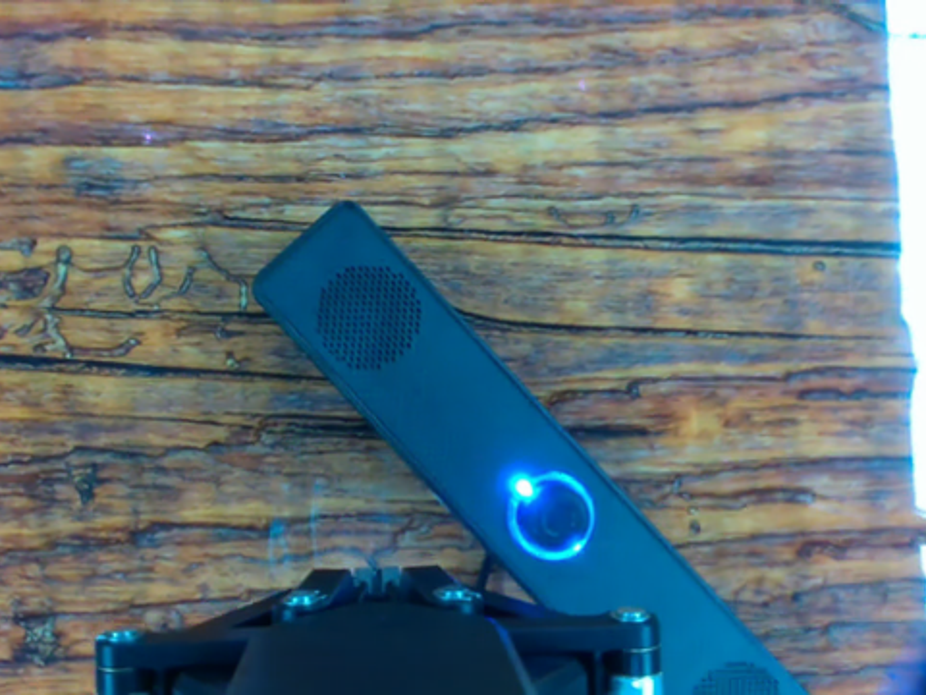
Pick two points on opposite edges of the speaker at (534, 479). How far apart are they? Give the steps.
Real size ~ 5.7 cm
Endpoints: (474, 534), (574, 443)
Size in the image = sqrt((574 - 474)**2 + (534 - 443)**2) = 135 px
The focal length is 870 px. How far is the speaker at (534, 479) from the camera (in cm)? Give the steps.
Depth = focal length * real size / size in the image = 870 * 5.7 / 135 = 36.7 cm
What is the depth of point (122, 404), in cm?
41.6
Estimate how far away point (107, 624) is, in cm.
41.8
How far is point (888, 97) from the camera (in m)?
0.421
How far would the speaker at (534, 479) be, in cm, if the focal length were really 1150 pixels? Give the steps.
Depth = focal length * real size / size in the image = 1150 * 5.7 / 135 = 48.6 cm
